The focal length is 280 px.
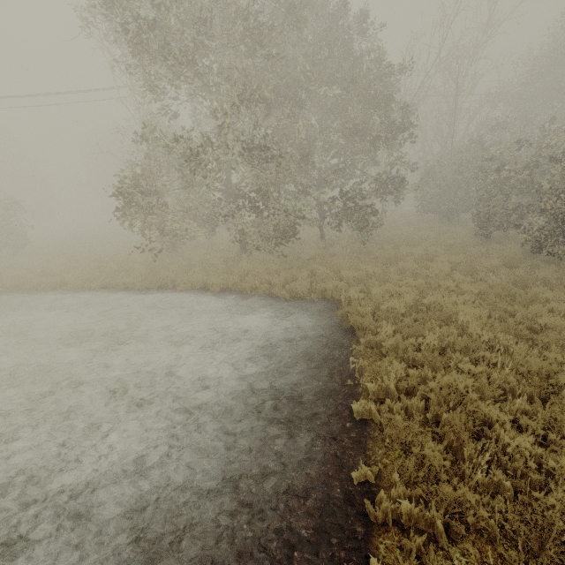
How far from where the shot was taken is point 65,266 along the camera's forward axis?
52.3 ft

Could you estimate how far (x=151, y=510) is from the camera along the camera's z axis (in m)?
3.79

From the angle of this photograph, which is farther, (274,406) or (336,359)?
(336,359)

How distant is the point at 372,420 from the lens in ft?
15.8

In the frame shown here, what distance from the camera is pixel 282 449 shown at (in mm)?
4473

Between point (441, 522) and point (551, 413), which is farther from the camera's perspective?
point (551, 413)

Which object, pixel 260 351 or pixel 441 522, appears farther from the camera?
pixel 260 351

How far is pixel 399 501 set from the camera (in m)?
3.50

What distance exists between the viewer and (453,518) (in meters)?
3.35

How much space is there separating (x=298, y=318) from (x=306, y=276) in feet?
10.8

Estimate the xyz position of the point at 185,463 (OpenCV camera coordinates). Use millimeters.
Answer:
(-1514, 2828, 4426)

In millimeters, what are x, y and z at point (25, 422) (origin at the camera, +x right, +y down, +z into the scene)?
(-5202, 2829, 5711)

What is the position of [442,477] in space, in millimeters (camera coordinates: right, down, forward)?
(1985, 2412, 3500)

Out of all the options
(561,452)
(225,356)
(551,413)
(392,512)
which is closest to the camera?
(392,512)

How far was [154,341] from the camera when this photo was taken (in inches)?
336

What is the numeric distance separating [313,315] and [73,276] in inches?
546

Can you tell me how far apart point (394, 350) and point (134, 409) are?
5659mm

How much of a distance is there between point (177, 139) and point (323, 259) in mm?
8700

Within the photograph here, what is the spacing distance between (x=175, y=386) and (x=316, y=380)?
10.3 ft

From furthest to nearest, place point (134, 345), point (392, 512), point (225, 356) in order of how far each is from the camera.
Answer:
point (134, 345) > point (225, 356) > point (392, 512)

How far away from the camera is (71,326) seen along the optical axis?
1018 cm
